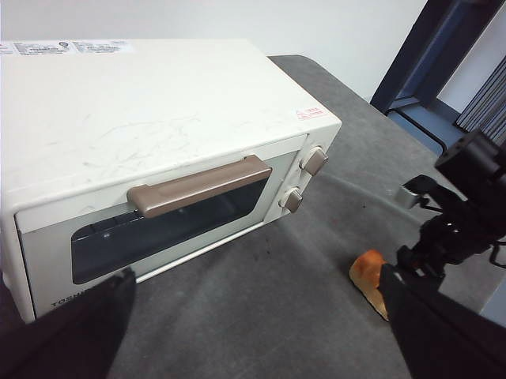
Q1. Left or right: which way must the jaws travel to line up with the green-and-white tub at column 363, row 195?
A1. I'd need a view that shows the green-and-white tub, and this one doesn't.

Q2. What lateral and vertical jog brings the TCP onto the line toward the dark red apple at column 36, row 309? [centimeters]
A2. I can't find the dark red apple in this picture.

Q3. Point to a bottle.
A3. I'd need a view that shows the bottle, and this one doesn't.

